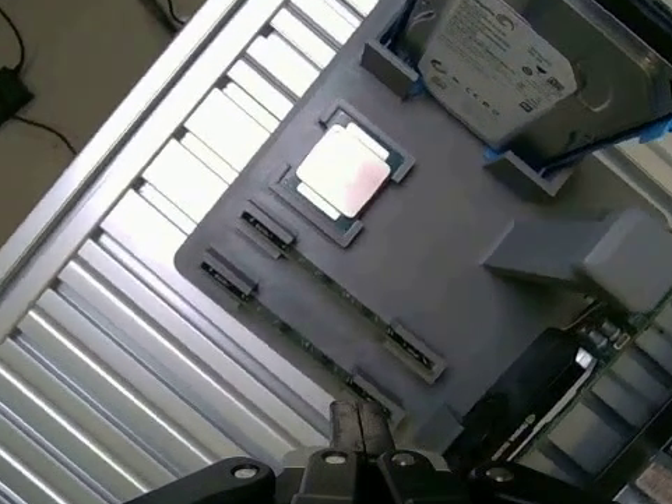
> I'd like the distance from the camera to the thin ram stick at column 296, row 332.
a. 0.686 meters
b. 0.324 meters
b.
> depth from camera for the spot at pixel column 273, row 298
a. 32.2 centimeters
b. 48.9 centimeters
a.
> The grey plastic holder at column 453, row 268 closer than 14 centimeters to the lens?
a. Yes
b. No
b.
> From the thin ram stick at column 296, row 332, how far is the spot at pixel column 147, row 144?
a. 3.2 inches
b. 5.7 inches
b.
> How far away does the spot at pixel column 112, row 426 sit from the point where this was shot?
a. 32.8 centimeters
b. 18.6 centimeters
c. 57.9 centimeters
a.
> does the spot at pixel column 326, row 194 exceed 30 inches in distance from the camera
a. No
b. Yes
a.
